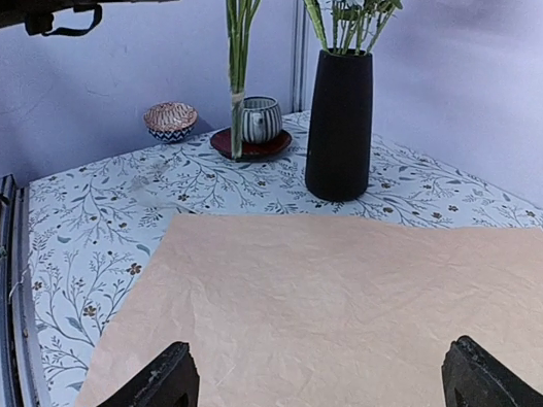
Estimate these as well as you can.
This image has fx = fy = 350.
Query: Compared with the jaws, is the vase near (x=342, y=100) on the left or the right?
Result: Right.
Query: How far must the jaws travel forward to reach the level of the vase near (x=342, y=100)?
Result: Around 39.0 cm.
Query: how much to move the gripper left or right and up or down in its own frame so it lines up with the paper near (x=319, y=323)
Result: Right 0.4 cm, down 17.0 cm.
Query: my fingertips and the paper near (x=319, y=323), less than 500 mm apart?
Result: Yes.
